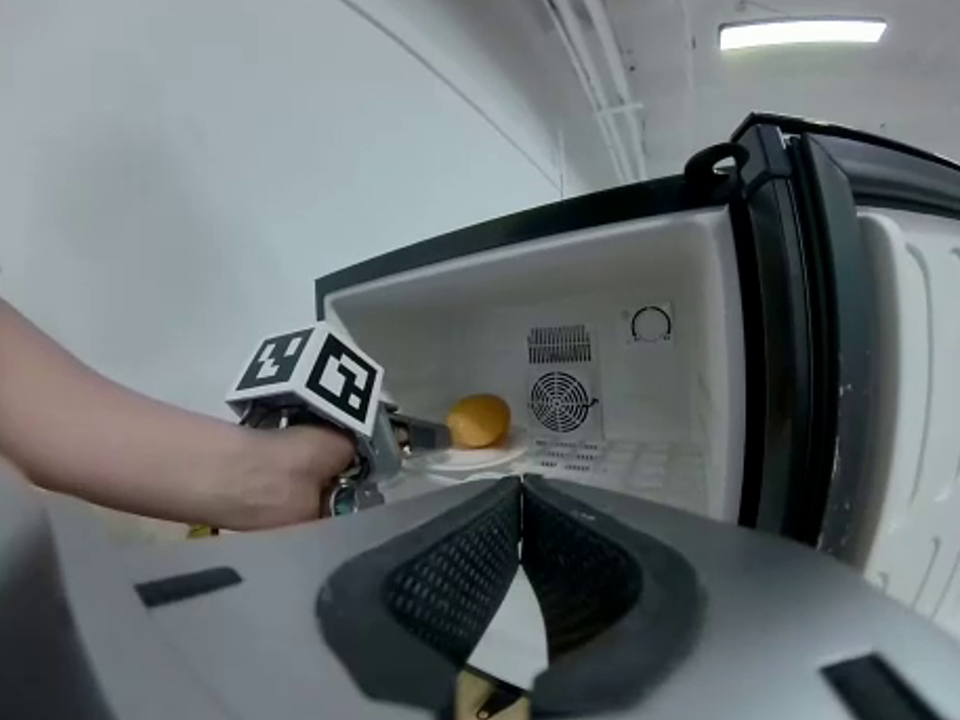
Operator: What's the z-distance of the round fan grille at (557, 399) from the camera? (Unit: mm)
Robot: 388
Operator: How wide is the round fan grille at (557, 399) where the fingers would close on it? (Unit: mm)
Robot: 76
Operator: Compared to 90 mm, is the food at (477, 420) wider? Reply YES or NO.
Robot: NO.
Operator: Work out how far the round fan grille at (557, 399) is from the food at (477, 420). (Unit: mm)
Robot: 106
